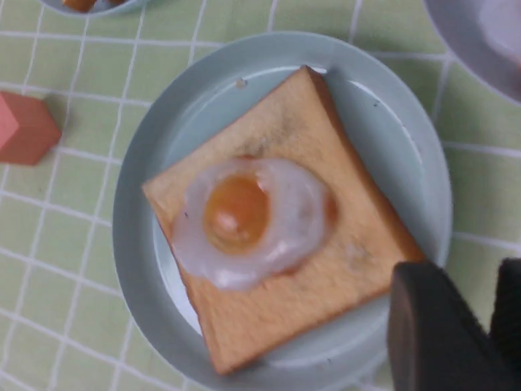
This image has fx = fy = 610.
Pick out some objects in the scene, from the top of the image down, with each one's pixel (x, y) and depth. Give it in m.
- toast slice: [298, 121]; 0.287 m
- light blue plate: [396, 140]; 0.277 m
- fried egg: [241, 222]; 0.294 m

